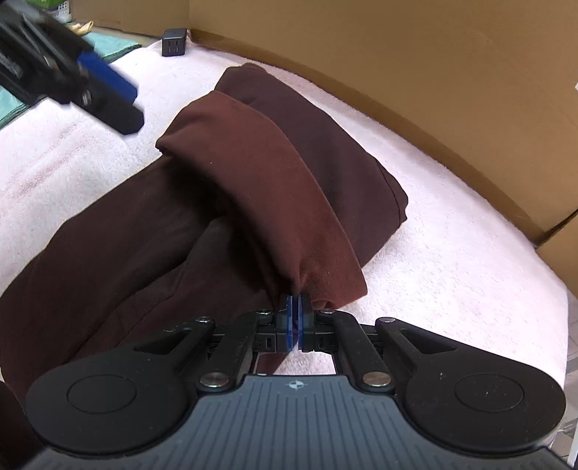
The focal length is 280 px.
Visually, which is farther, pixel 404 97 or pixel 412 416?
pixel 404 97

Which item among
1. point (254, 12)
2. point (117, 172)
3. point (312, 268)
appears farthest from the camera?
point (254, 12)

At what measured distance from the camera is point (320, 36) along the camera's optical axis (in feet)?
0.894

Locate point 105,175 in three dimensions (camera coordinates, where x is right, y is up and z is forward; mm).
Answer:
(-161, 53, 198)

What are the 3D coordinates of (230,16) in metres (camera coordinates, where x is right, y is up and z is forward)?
(-0.084, 0.310, 0.293)

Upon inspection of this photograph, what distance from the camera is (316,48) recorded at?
0.286 meters

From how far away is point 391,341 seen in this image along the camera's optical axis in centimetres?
7.6

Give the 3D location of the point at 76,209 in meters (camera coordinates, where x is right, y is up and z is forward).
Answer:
(-0.174, 0.022, 0.175)

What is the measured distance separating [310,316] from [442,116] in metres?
0.302

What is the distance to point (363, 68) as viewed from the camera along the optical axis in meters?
0.279

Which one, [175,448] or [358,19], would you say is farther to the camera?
[358,19]

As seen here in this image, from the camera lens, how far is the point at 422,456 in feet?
0.106

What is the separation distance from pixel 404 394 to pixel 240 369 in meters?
0.040

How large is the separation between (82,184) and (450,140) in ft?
1.332

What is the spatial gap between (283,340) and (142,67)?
17.10 inches

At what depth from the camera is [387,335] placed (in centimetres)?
8.0

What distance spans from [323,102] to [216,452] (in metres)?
0.347

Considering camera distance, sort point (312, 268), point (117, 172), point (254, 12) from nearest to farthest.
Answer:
point (312, 268), point (117, 172), point (254, 12)

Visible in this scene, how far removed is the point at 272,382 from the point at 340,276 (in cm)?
9.9

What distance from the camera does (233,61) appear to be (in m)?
0.341

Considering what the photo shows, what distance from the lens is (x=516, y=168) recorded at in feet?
0.853

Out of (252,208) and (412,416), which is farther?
(252,208)

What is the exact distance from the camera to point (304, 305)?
0.112m
